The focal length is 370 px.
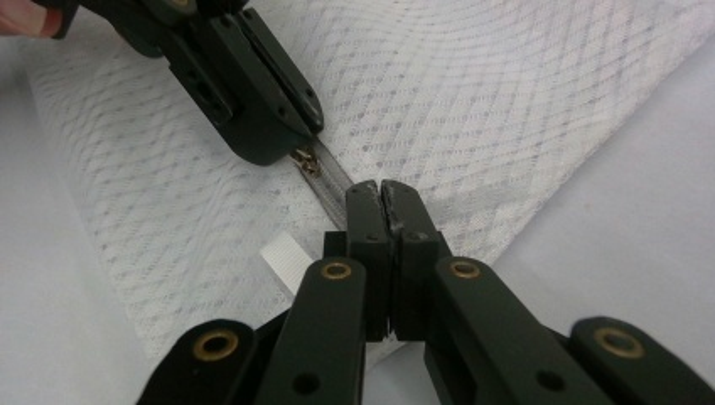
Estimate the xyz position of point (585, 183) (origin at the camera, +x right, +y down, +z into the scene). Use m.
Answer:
(0.071, -0.006, 0.113)

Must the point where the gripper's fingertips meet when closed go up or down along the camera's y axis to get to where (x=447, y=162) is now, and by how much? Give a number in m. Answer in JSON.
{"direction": "up", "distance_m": 0.019}

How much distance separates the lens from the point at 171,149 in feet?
0.460

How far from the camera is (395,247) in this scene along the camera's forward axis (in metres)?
0.076

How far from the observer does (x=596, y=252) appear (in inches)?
4.06

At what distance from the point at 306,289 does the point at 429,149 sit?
7.7 centimetres

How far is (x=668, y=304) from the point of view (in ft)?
0.310

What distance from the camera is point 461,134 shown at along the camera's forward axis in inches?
4.93

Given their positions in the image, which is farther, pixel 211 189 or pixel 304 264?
pixel 211 189

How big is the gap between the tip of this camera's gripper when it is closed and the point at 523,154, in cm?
5.1

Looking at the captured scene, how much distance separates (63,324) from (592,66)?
0.654 ft

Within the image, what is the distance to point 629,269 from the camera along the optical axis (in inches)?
3.93

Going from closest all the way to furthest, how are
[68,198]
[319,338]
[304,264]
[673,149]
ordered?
[319,338] → [304,264] → [673,149] → [68,198]

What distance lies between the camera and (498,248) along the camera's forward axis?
0.106m

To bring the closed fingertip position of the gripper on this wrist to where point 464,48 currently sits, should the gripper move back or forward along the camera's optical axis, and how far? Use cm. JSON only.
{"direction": "forward", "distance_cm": 3.3}

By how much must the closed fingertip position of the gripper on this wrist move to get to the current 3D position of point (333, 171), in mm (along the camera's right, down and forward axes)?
(-16, -16, 2)

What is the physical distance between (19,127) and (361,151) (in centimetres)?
16.3

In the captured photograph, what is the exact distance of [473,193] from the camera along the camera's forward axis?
0.115 meters

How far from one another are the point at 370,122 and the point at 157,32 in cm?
6.9

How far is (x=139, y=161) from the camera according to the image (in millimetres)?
140

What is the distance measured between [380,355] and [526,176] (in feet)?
0.230

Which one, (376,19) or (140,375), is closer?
(140,375)

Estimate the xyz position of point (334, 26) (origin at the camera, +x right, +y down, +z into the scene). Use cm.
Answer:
(-0.9, -7.2, 15.0)

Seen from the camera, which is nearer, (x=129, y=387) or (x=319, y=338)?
(x=319, y=338)

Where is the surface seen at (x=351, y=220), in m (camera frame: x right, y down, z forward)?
(-0.001, 0.004, 0.082)

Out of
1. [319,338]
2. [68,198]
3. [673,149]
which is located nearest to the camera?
[319,338]
